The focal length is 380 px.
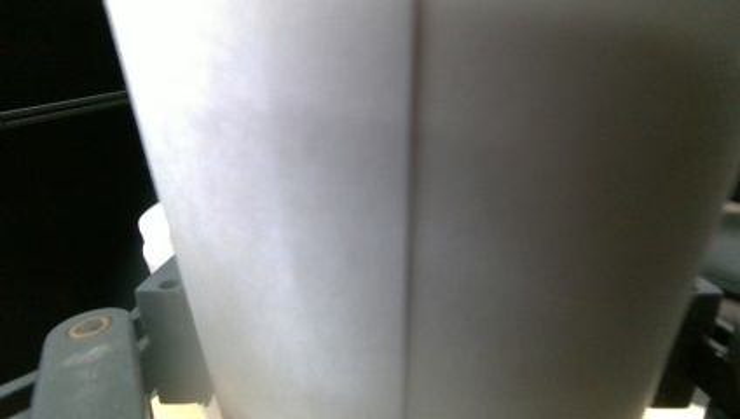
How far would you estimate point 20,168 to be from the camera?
983 millimetres

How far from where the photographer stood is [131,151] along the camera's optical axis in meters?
1.181

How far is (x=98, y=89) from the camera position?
1.097 m

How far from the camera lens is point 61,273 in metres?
1.079

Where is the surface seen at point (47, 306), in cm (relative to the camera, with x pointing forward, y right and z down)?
(106.0, -90.5, 27.4)

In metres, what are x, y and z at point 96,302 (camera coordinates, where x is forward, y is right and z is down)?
(1.157, -0.838, 0.288)

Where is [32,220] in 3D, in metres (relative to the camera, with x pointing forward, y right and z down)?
(1.015, -0.909, 0.032)

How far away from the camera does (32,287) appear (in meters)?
1.030

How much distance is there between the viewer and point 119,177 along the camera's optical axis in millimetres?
1163

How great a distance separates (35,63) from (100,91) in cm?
14.9

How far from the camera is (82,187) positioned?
109.3 centimetres

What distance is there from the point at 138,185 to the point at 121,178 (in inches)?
2.17

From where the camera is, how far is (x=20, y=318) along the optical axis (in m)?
1.012

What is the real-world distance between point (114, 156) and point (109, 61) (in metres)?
0.274

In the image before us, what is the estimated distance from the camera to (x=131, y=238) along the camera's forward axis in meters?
1.212
